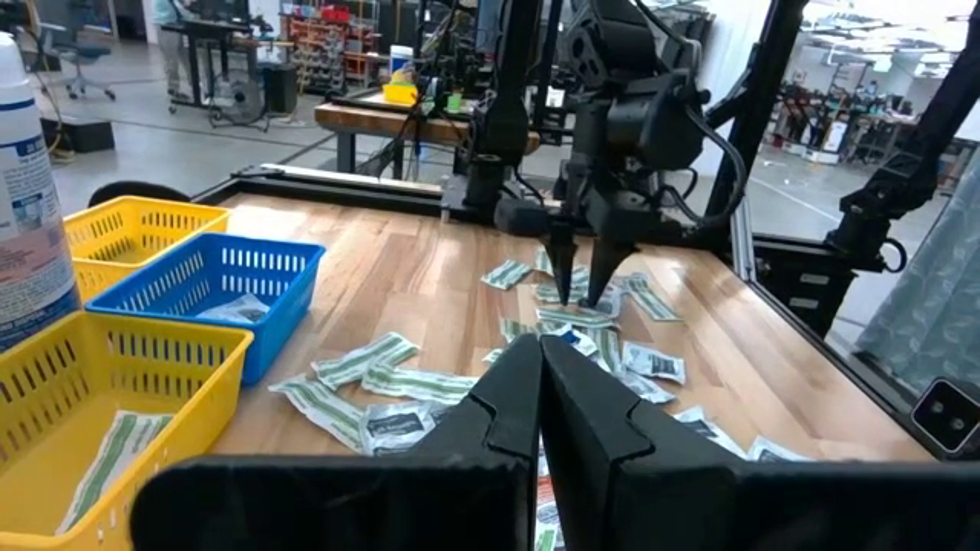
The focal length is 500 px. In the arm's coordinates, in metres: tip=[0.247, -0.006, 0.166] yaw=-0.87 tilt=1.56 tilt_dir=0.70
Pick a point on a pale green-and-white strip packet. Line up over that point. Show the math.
Pale green-and-white strip packet: pixel (339, 372)
Where the gripper would land: below the picture
Offset right in the picture: about -0.108 m
Offset up in the picture: about 0.234 m
Picture right, in the arm's axes = (cos(yaw), sin(yaw)) = (cos(-0.87), sin(-0.87)) = (0.645, -0.764)
Picture up, in the arm's axes = (-sin(yaw), cos(yaw)) = (0.764, 0.645)
Move = offset right * picture right + offset up * picture up = -0.108 * (0.645, -0.764) + 0.234 * (0.764, 0.645) = (0.109, 0.233) m
Target = tip + move = (0.247, -0.006) + (0.109, 0.233) = (0.356, 0.227) m
Length of the move = sqrt(0.109^2 + 0.233^2) = 0.257 m
Already lined up (within 0.02 m)? 0.257 >= 0.02, so no
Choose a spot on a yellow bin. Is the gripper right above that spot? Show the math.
Yellow bin: pixel (103, 365)
Where the gripper would land: below the picture
Offset right in the picture: about -0.245 m
Offset up in the picture: about 0.181 m
Picture right, in the arm's axes = (cos(yaw), sin(yaw)) = (cos(-0.87), sin(-0.87)) = (0.645, -0.764)
Picture up, in the arm's axes = (-sin(yaw), cos(yaw)) = (0.764, 0.645)
Move = offset right * picture right + offset up * picture up = -0.245 * (0.645, -0.764) + 0.181 * (0.764, 0.645) = (-0.020, 0.304) m
Target = tip + move = (0.247, -0.006) + (-0.020, 0.304) = (0.227, 0.298) m
Length of the move = sqrt((-0.020)^2 + 0.304^2) = 0.305 m
Lined up (within 0.02 m)? 0.305 >= 0.02, so no
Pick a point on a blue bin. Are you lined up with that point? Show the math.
Blue bin: pixel (222, 267)
Where the gripper would land: below the picture
Offset right in the picture: about -0.244 m
Offset up in the picture: about 0.331 m
Picture right, in the arm's axes = (cos(yaw), sin(yaw)) = (cos(-0.87), sin(-0.87)) = (0.645, -0.764)
Picture up, in the arm's axes = (-sin(yaw), cos(yaw)) = (0.764, 0.645)
Move = offset right * picture right + offset up * picture up = -0.244 * (0.645, -0.764) + 0.331 * (0.764, 0.645) = (0.096, 0.400) m
Target = tip + move = (0.247, -0.006) + (0.096, 0.400) = (0.343, 0.394) m
Length of the move = sqrt(0.096^2 + 0.400^2) = 0.411 m
Lined up (within 0.02 m)? 0.411 >= 0.02, so no
